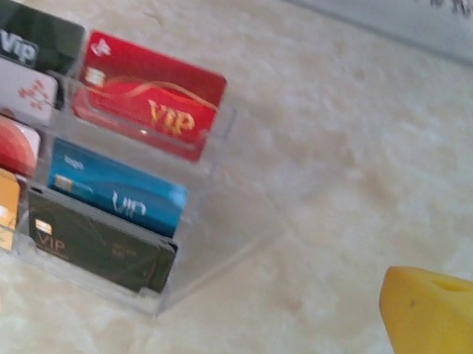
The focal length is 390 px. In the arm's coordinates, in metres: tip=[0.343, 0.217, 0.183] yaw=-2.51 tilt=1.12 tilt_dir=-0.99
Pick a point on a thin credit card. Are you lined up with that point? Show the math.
Thin credit card: pixel (123, 190)
Where the gripper would land, going straight down: below the picture
Gap right in the picture: about -0.027 m
Gap up in the picture: about 0.089 m
Picture right, in the arm's axes = (cos(yaw), sin(yaw)) = (cos(-2.51), sin(-2.51)) = (-0.807, -0.590)
Picture up, in the arm's axes = (-sin(yaw), cos(yaw)) = (0.590, -0.807)
Move = gap right * picture right + gap up * picture up = -0.027 * (-0.807, -0.590) + 0.089 * (0.590, -0.807) = (0.074, -0.056) m
Target = tip + move = (0.343, 0.217) + (0.074, -0.056) = (0.417, 0.161) m
Length of the move = sqrt(0.074^2 + (-0.056)^2) = 0.093 m
Lined up (within 0.02 m)? 0.093 >= 0.02, so no
